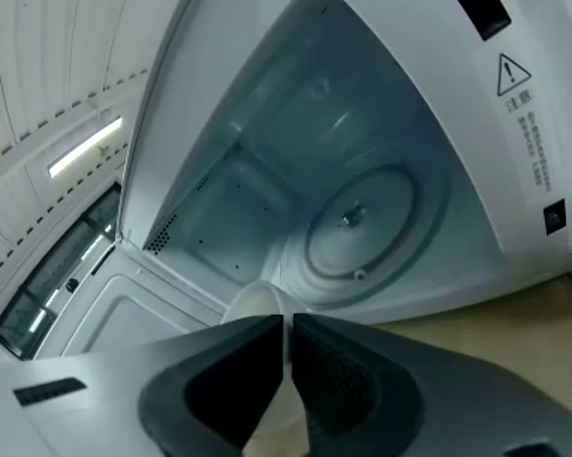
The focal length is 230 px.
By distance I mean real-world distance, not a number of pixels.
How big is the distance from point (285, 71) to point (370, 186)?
0.206 meters

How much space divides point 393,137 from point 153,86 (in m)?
0.328

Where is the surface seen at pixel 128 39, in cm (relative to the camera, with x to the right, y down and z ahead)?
(-187.9, -214.9, 180.8)

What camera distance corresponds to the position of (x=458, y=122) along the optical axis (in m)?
0.068

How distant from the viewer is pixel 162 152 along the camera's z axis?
113 millimetres

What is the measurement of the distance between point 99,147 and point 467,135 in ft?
14.934

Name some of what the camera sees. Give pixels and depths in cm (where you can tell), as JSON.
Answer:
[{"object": "turntable", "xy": [363, 219], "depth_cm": 27.0}, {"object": "bowl", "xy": [253, 300]}]

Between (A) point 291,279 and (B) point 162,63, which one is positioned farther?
(A) point 291,279

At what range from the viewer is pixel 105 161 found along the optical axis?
11.735 ft

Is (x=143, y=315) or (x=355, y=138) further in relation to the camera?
(x=355, y=138)

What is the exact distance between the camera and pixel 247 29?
0.060 meters

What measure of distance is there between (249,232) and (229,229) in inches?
1.41

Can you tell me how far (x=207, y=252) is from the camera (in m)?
0.302

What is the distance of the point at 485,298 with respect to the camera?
0.130m

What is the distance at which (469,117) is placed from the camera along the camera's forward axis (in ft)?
0.211

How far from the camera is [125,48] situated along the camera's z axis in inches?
74.69

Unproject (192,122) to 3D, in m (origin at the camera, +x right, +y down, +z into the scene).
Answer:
(-0.044, -0.048, 0.094)

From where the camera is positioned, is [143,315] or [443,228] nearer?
[443,228]
